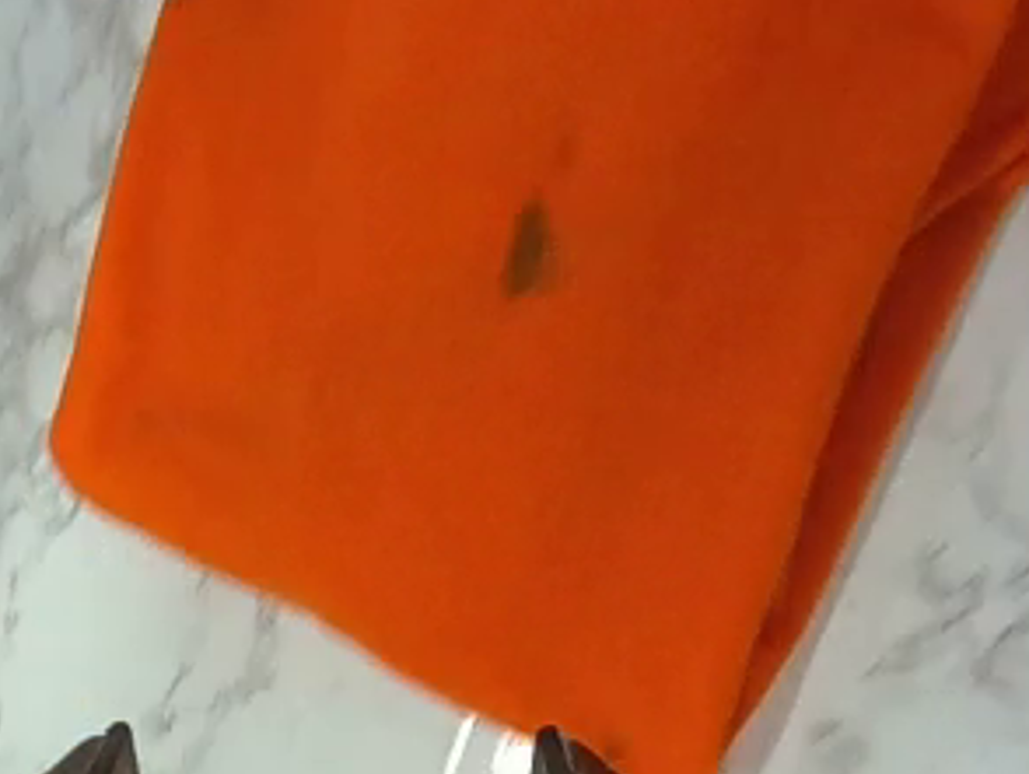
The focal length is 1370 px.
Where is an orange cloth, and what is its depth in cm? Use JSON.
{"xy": [607, 85], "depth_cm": 26.3}
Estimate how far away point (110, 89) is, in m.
0.368
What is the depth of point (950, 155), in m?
0.243
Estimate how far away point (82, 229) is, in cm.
37.9
